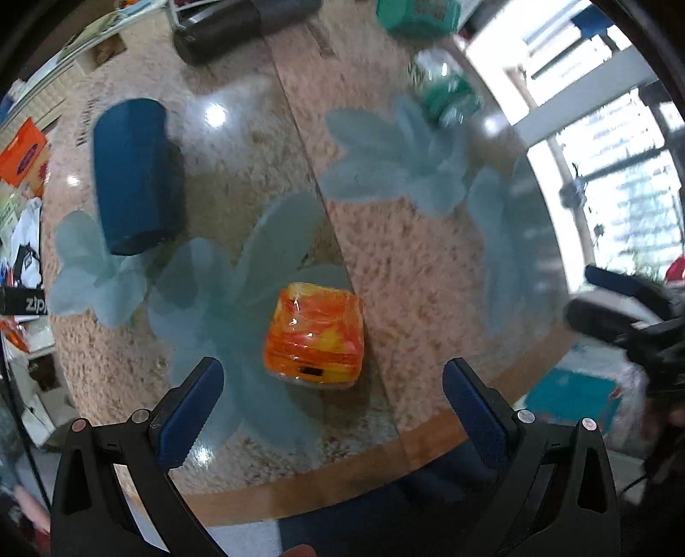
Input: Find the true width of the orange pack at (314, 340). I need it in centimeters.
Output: 5.7 cm
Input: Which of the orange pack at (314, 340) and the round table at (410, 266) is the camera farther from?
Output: the round table
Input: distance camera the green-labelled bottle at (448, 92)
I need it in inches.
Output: 7.4 in
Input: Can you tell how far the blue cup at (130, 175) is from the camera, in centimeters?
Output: 12.9 cm
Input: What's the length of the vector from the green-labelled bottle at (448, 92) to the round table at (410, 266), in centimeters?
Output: 18.0 cm
